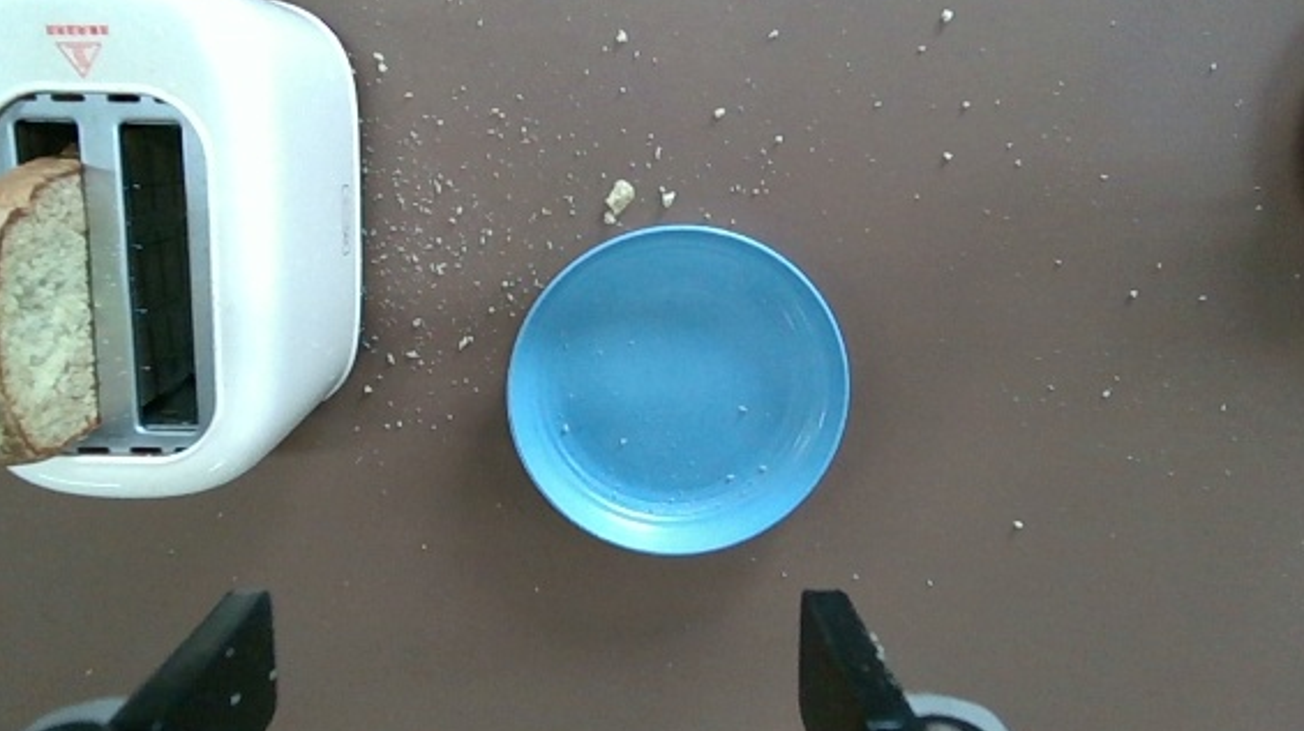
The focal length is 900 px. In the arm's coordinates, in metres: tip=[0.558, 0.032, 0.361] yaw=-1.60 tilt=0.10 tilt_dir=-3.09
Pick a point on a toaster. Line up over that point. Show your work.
Toaster: at (268, 240)
Going straight down, the gripper lands at: (573, 267)
Error right in the image ≈ -0.124 m
Error up in the image ≈ 0.036 m
Image right, in the arm's axes = (cos(yaw), sin(yaw)) = (cos(-1.60), sin(-1.60)) = (-0.029, -1.000)
Image up, in the arm's axes = (-sin(yaw), cos(yaw)) = (1.000, -0.029)
Move = error right × image right + error up × image up = -0.124 × (-0.029, -1.000) + 0.036 × (1.000, -0.029) = (0.040, 0.123) m
Target = tip + move = (0.558, 0.032) + (0.040, 0.123) = (0.598, 0.155) m
Distance to move = √(0.040² + 0.123²) = 0.129 m
Lined up already (within 0.02 m)? 0.129 ≥ 0.02, so no
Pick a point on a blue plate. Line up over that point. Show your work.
Blue plate: at (679, 383)
Going straight down, the gripper lands at: (573, 267)
Error right in the image ≈ 0.062 m
Error up in the image ≈ -0.076 m
Image right, in the arm's axes = (cos(yaw), sin(yaw)) = (cos(-1.60), sin(-1.60)) = (-0.029, -1.000)
Image up, in the arm's axes = (-sin(yaw), cos(yaw)) = (1.000, -0.029)
Move = error right × image right + error up × image up = 0.062 × (-0.029, -1.000) + (-0.076) × (1.000, -0.029) = (-0.078, -0.060) m
Target = tip + move = (0.558, 0.032) + (-0.078, -0.060) = (0.480, -0.028) m
Distance to move = √((-0.078)² + (-0.060)²) = 0.098 m
Lined up already (within 0.02 m)? 0.098 ≥ 0.02, so no
